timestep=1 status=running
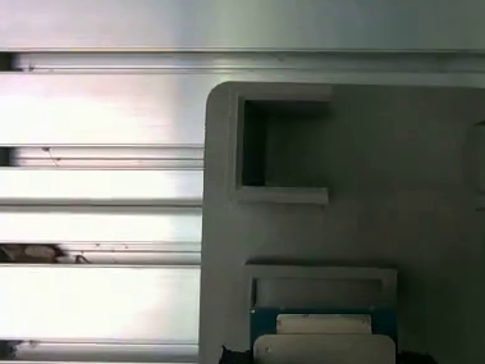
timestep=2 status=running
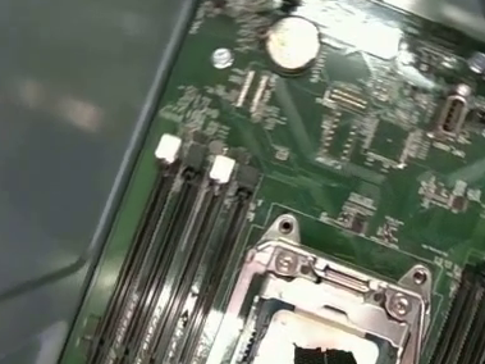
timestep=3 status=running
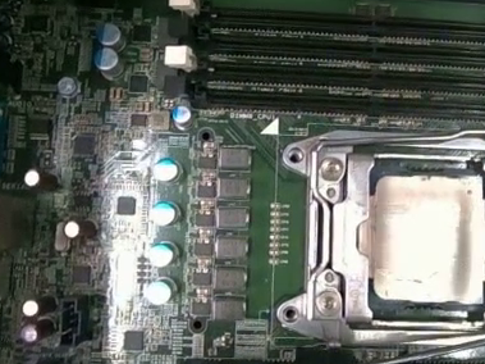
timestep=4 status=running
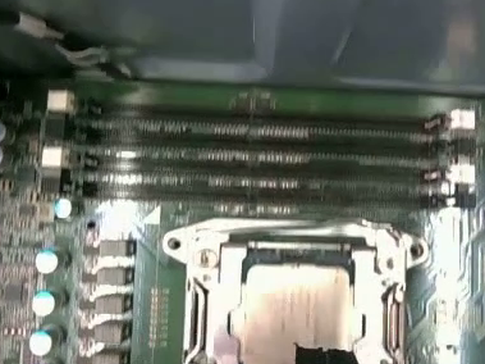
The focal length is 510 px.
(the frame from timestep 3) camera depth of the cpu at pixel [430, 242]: 17.3 centimetres.
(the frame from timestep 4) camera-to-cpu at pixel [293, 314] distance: 19.0 centimetres.
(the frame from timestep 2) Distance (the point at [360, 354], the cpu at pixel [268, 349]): 3.5 centimetres.
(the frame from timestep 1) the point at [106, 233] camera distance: 21.5 centimetres.
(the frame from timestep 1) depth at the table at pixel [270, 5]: 20.9 centimetres.
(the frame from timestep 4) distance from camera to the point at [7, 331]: 20.0 centimetres.
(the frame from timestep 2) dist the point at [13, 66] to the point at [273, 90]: 11.2 centimetres.
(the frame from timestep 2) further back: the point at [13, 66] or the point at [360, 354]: The point at [360, 354].
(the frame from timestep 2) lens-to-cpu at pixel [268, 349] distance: 19.3 centimetres.
